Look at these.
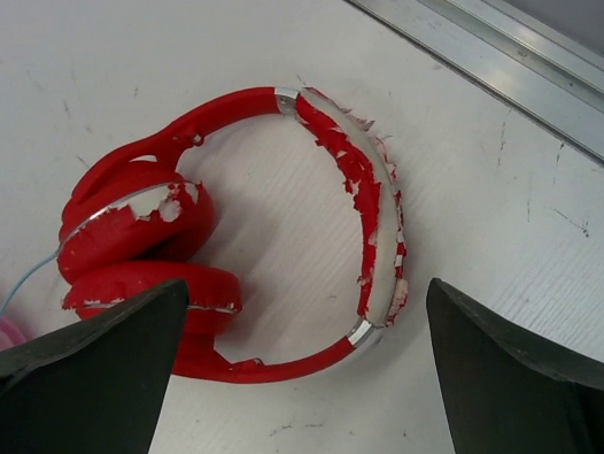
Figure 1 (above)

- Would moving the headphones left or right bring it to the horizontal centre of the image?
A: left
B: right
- B
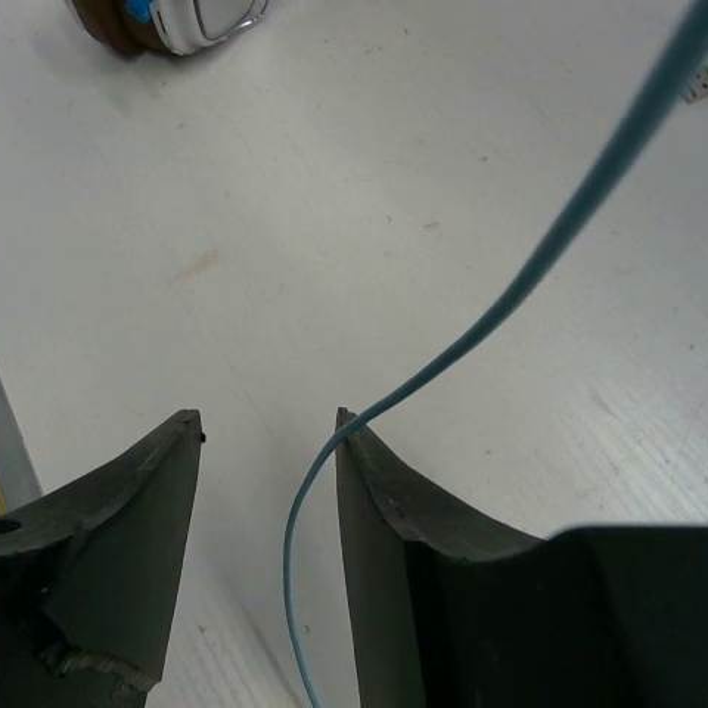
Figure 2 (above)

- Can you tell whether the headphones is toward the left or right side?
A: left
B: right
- A
